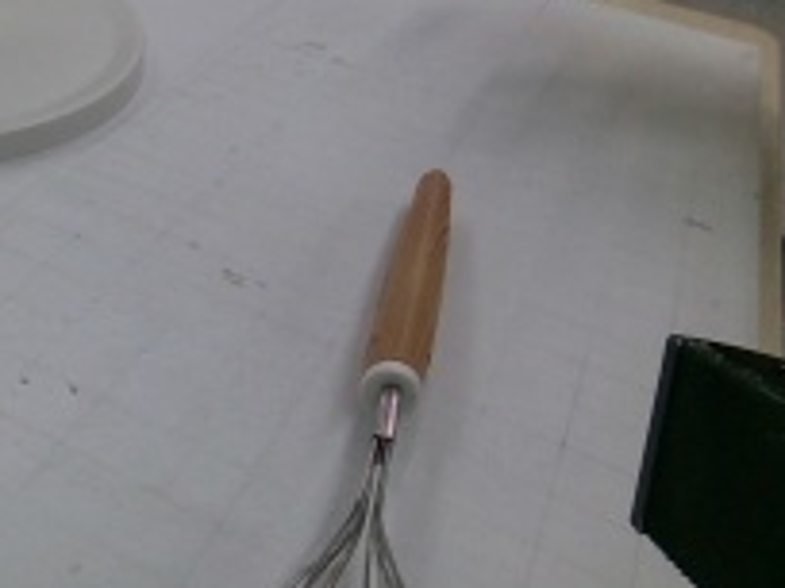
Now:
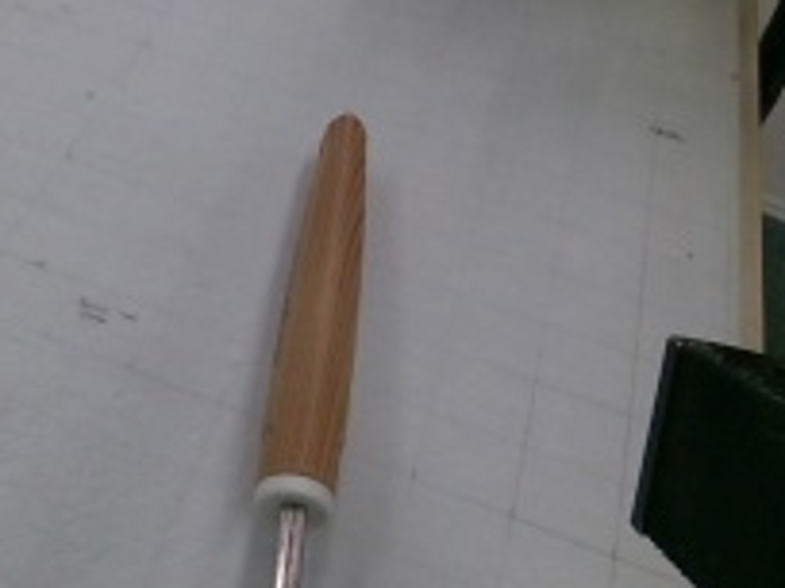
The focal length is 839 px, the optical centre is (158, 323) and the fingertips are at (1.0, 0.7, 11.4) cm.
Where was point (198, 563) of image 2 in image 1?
[311, 438]
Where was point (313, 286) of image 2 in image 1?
[409, 262]
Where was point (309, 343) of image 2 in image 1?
[406, 292]
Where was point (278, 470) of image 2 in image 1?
[381, 359]
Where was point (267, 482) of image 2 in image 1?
[372, 369]
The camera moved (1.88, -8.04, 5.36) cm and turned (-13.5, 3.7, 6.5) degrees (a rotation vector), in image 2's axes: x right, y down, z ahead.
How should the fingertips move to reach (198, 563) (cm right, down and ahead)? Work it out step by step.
Same point in image 1: (311, 438)
Lens distortion: small
Corrected for the turn = (311, 438) rotated by (13.5, -3.7, -6.5) degrees = (256, 225)
Disparity in y = 225 - 563 = -338 px
Pixels from centre = 225 - 323 = -98 px
Depth = (focal length * move down - pixels from centre * move ahead) / disparity = (839 * (-8.04) - (-98) * 5.36) / (-338) = (-6745.56 - (-525.28)) / (-338) = -6220.28 / (-338) = 18.4 cm
Right of the camera = (x - centre x) * depth / focal length = (198 - 158) * 18.4 / 839 = 0.9 cm
Down from the camera = (y - centre y) * depth / focal length = (563 - 323) * 18.4 / 839 = 5.3 cm
Offset = (right, down, depth) - fingertips = (0.9, 5.3, 18.4) - (1.0, 0.7, 11.4) = (-0.1, 4.6, 7.0) cm
Would the fingertips close on that exact spot? no
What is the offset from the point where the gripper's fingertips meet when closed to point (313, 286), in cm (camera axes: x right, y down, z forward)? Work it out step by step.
Same point in image 1: (409, 262)
Lens distortion: small
Corrected for the turn = (409, 262) rotated by (13.5, -3.7, -6.5) degrees = (342, 33)
Disparity in y = 33 - 286 = -253 px
Pixels from centre = 33 - 323 = -290 px
Depth = (focal length * move down - pixels from centre * move ahead) / disparity = (839 * (-8.04) - (-290) * 5.36) / (-253) = (-6745.56 - (-1554.4)) / (-253) = -5191.16 / (-253) = 20.5 cm
Right of the camera = (x - centre x) * depth / focal length = (313 - 158) * 20.5 / 839 = 3.8 cm
Down from the camera = (y - centre y) * depth / focal length = (286 - 323) * 20.5 / 839 = -0.9 cm
Offset = (right, down, depth) - fingertips = (3.8, -0.9, 20.5) - (1.0, 0.7, 11.4) = (2.8, -1.6, 9.1) cm
Would the fingertips close on that exact spot? no
